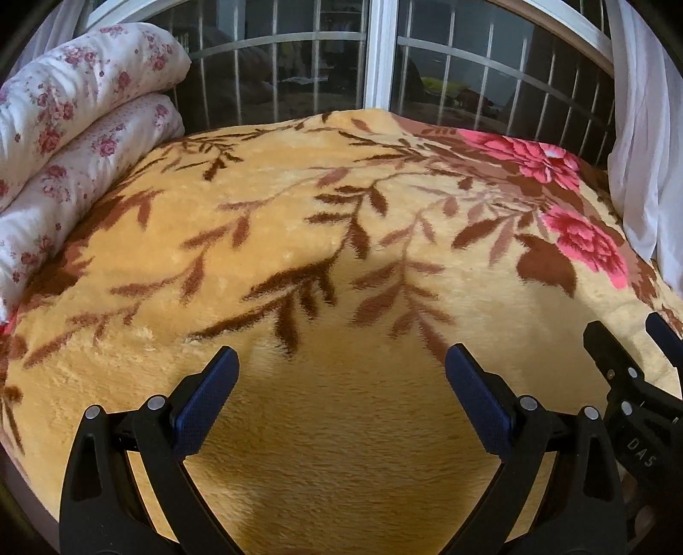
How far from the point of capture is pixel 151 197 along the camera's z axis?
24.4 centimetres

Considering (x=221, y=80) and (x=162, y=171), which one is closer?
(x=162, y=171)

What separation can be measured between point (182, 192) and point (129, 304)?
0.511 ft

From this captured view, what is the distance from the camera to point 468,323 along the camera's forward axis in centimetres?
16.3

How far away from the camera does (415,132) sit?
46.0 cm

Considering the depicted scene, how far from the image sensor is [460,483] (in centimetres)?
8.1

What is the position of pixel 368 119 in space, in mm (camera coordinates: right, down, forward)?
(49, -306, 441)

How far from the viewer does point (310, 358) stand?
13.4 centimetres

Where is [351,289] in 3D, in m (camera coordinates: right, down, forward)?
(0.006, 0.008, 0.180)

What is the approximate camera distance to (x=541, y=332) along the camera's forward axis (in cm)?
16.0

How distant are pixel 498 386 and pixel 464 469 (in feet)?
0.165

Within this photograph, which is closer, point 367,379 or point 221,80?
point 367,379

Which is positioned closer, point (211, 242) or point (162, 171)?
point (211, 242)

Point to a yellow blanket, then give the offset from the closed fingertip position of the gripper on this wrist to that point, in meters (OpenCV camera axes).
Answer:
(299,238), offset (-0.035, -0.066, 0.077)

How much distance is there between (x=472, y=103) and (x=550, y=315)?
24.91 inches

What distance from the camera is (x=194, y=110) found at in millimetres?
559

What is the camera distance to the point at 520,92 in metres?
0.464

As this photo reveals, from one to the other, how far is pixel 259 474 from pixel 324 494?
28mm
